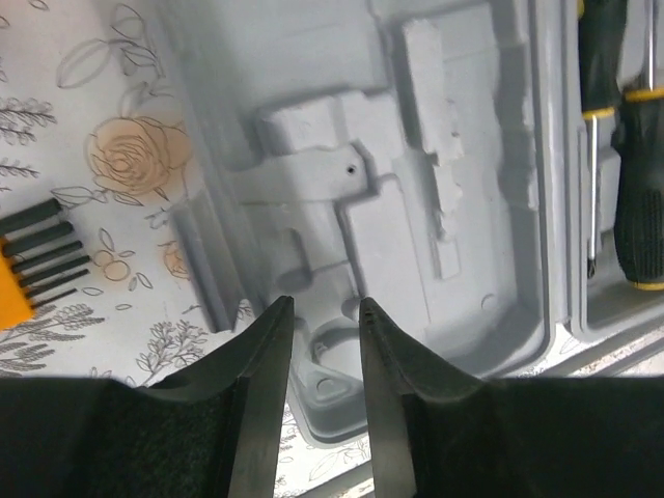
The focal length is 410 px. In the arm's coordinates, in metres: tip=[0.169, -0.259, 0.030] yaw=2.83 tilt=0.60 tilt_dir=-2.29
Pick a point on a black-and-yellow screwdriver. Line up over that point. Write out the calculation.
Black-and-yellow screwdriver: pixel (603, 18)
Spot straight below the gripper: (318, 294)
Gap right in the picture: about 0.101 m
Gap up in the picture: about 0.099 m
Picture right, in the arm's axes = (cos(yaw), sin(yaw)) = (cos(2.83), sin(2.83)) = (-0.952, 0.307)
Picture up, in the arm's axes = (-sin(yaw), cos(yaw)) = (-0.307, -0.952)
Move = gap right * picture right + gap up * picture up = 0.101 * (-0.952, 0.307) + 0.099 * (-0.307, -0.952) = (-0.127, -0.063) m
New position = tip + move = (0.169, -0.259) + (-0.127, -0.063) = (0.042, -0.322) m
Distance to move = sqrt((-0.127)^2 + (-0.063)^2) = 0.142 m
Already lined up (within 0.02 m)? 0.142 >= 0.02, so no
